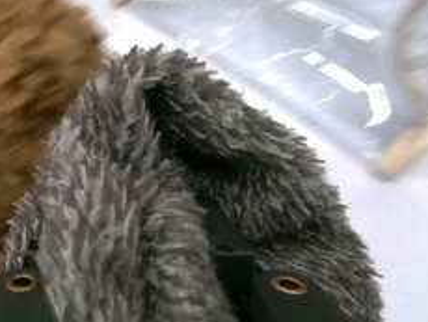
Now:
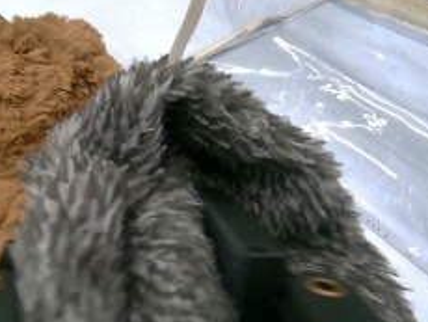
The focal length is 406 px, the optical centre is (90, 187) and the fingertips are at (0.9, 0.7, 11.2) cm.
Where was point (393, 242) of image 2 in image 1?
[329, 133]
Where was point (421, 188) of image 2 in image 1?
[355, 87]
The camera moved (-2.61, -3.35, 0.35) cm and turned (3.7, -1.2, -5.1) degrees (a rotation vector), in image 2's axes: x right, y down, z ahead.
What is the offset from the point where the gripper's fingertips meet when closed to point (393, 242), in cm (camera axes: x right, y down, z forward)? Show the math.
Match in image 1: (329, 133)
Lens distortion: small
Corrected for the turn = (329, 133) rotated by (-3.7, 1.2, 5.1) degrees = (342, 181)
Disparity in y = 181 - 242 = -61 px
Pixels from centre = 181 - 187 = -6 px
Depth = (focal length * move down - pixels from centre * move ahead) / disparity = (406 * (-3.35) - (-6) * 0.35) / (-61) = (-1360.1 - (-2.1)) / (-61) = -1358 / (-61) = 22.3 cm
Right of the camera ~ 16.8 cm
Down from the camera ~ 3.1 cm
Offset = (right, down, depth) - fingertips = (16.8, 3.1, 22.3) - (0.9, 0.7, 11.2) = (15.9, 2.4, 11.1) cm
Would closing now pinch that exact spot? no
